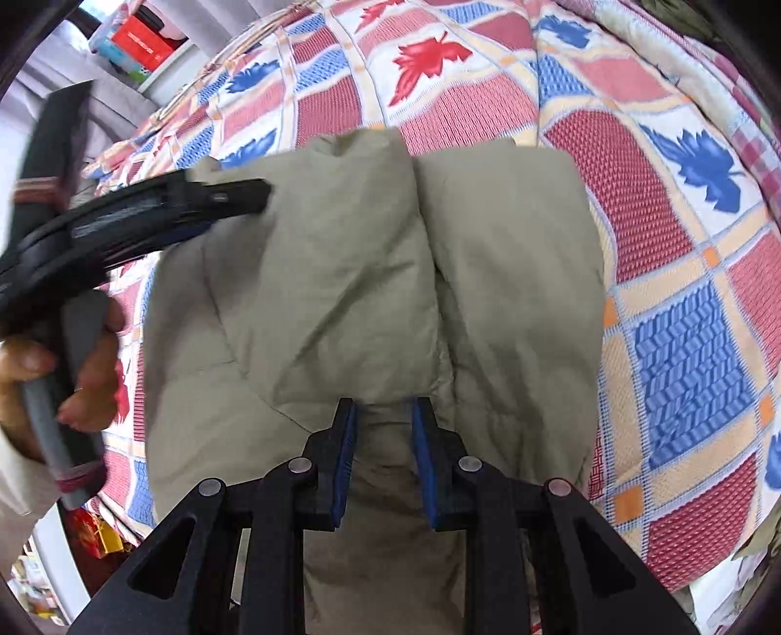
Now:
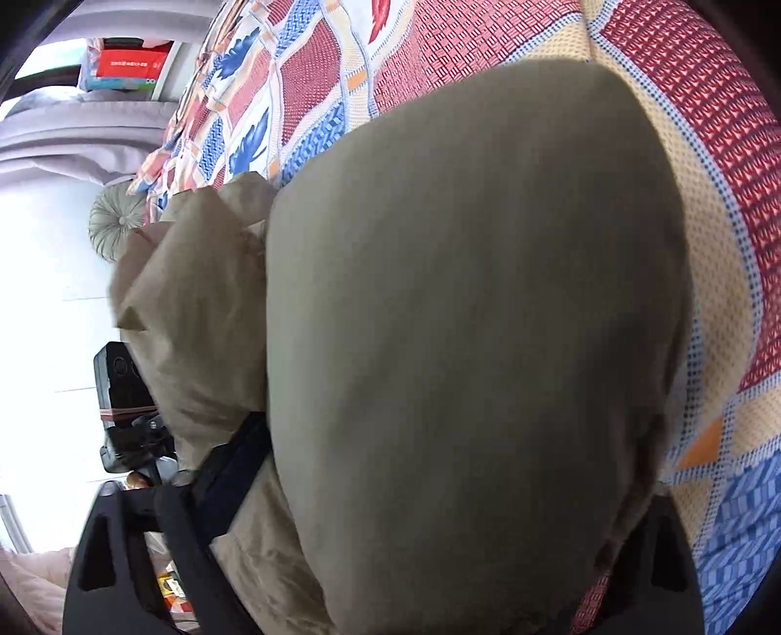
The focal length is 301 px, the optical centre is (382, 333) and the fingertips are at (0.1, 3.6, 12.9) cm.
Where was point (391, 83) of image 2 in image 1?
[408, 137]
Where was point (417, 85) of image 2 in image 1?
[430, 143]
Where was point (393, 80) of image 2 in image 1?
[410, 136]
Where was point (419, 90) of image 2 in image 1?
[432, 146]
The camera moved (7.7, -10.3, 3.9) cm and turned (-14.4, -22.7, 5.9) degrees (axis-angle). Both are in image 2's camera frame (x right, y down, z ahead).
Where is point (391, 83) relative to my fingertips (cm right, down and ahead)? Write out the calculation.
In image 1: (408, 137)
Lens distortion: large, but it has little effect on this depth
Corrected for the turn = (408, 137) rotated by (14.4, 22.7, -5.9) degrees = (530, -44)
Disparity in x = 530 - 391 = 139 px
Pixels from centre = 530 - 382 = 148 px
Depth = (focal length * move right - pixels from centre * move ahead) / disparity = (301 * 7.7 - 148 * 3.9) / 139 = (2317.7 - 577.2) / 139 = 1740.5 / 139 = 12.5 cm
Right of the camera ≈ 0.5 cm
Down from the camera ≈ -14.1 cm
From the fingertips = (right, down, depth) - fingertips = (0.5, -14.1, 12.5) - (0.1, 3.6, 12.9) = (0.4, -17.7, -0.4) cm
Between the fingers? no
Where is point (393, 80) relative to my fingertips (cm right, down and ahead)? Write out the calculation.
In image 1: (410, 136)
Lens distortion: large, but it has little effect on this depth
Corrected for the turn = (410, 136) rotated by (14.4, 22.7, -5.9) degrees = (533, -47)
Disparity in x = 533 - 393 = 140 px
Pixels from centre = 533 - 382 = 151 px
Depth = (focal length * move right - pixels from centre * move ahead) / disparity = (301 * 7.7 - 151 * 3.9) / 140 = (2317.7 - 588.9) / 140 = 1728.8 / 140 = 12.3 cm
Right of the camera ≈ 0.6 cm
Down from the camera ≈ -14.2 cm
From the fingertips = (right, down, depth) - fingertips = (0.6, -14.2, 12.3) - (0.1, 3.6, 12.9) = (0.5, -17.8, -0.6) cm
Between the fingers? no
